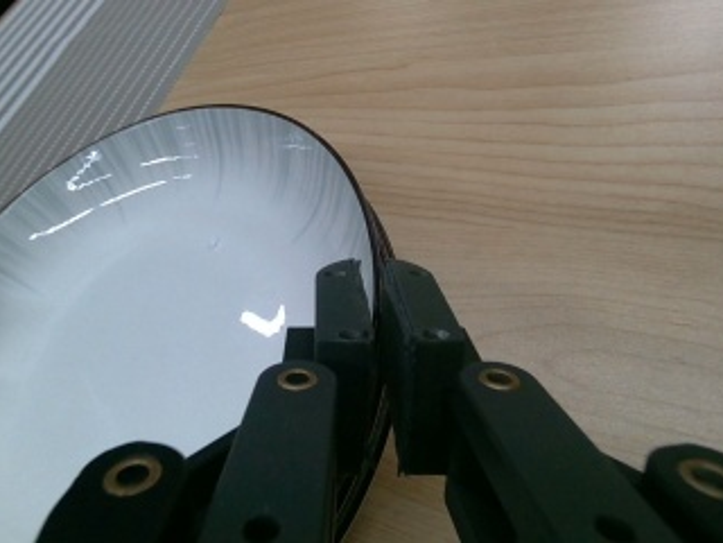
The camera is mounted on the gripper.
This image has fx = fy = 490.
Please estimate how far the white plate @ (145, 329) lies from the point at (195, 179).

60mm.

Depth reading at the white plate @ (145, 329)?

177mm.

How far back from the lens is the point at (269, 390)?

67mm.

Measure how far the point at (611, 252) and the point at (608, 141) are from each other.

45mm.

